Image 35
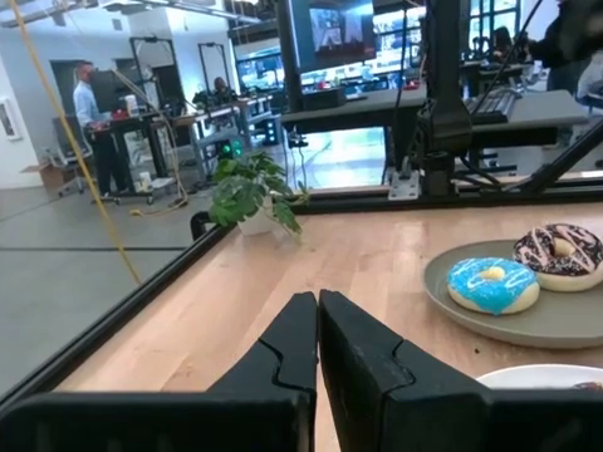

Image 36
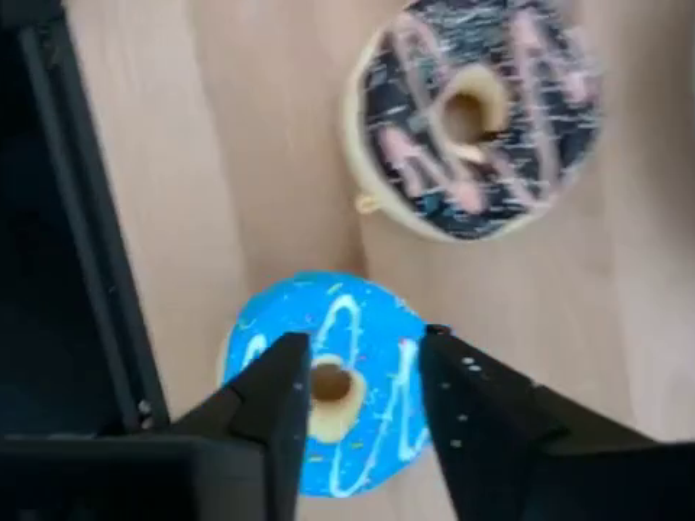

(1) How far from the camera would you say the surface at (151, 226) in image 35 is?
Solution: 320.4 cm
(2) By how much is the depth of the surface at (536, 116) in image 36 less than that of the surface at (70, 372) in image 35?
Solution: 24.8 cm
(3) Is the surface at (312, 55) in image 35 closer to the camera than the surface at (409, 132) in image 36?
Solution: No
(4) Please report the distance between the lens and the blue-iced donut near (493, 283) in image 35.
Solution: 39.3 cm
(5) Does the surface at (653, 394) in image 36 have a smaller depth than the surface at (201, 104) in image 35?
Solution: Yes
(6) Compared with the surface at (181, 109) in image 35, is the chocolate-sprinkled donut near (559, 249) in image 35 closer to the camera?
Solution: Yes
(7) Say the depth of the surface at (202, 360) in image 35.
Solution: 39.5 cm
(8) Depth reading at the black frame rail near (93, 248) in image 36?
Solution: 17.5 cm
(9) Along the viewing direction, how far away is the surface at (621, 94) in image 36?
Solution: 17.2 cm
